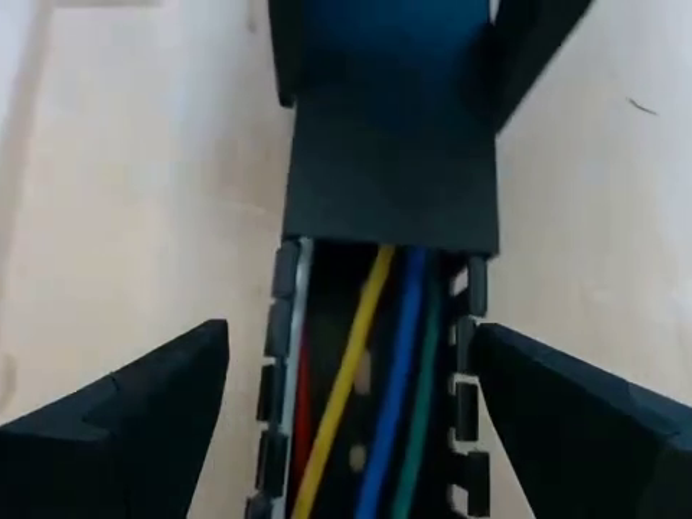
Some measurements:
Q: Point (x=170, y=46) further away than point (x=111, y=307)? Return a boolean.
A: true
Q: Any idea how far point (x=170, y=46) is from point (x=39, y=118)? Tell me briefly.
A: About 0.058 m.
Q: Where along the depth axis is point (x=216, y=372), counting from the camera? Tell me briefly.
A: Roughly 0.093 m from the viewpoint.
